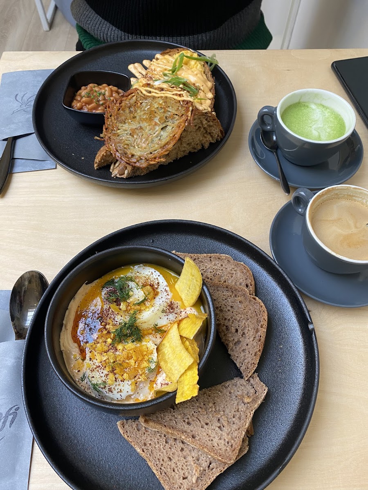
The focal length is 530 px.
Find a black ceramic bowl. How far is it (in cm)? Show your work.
Pixel: (90, 276)
Opposite edges: (96, 406), (131, 247)
Size in the image = sqrt((131 - 96)**2 + (406 - 247)**2) = 163 px
Physical size ~ 15.5 cm
Distance from the camera = focal length * physical size / size in the image = 530 * 15.5 / 163 = 50.4 cm
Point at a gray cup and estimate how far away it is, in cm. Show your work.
Pixel: (301, 143)
Opposite edges: (262, 130), (355, 120)
Size in the image = sqrt((355 - 262)**2 + (130 - 120)**2) = 94 px
Physical size ~ 11.2 cm
Distance from the camera = focal length * physical size / size in the image = 530 * 11.2 / 94 = 63.1 cm
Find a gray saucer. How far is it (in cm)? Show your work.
Pixel: (313, 173)
Opposite edges: (253, 158), (358, 167)
Size in the image = sqrt((358 - 253)**2 + (167 - 158)**2) = 105 px
Physical size ~ 13.1 cm
Distance from the camera = focal length * physical size / size in the image = 530 * 13.1 / 105 = 66.1 cm
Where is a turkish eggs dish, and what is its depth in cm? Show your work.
Pixel: (124, 332)
Opposite edges: (89, 393), (161, 267)
Size in the image = sqrt((161 - 89)**2 + (393 - 267)**2) = 145 px
Physical size ~ 14.3 cm
Distance from the camera = focal length * physical size / size in the image = 530 * 14.3 / 145 = 52.3 cm
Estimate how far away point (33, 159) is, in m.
0.687
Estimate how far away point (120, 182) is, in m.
0.629
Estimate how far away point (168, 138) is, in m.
0.640
